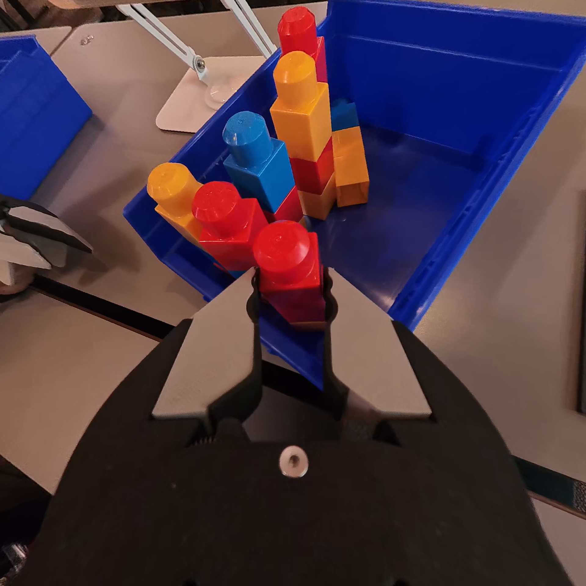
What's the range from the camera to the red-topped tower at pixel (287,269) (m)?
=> About 0.111 m.
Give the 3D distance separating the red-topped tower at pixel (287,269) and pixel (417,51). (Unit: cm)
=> About 26.1 cm.
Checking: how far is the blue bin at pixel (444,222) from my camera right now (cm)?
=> About 23.8 cm.
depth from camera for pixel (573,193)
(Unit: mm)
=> About 224 mm.
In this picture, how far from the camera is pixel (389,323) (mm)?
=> About 92 mm.
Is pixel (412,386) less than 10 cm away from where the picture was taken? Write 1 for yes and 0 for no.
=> 1
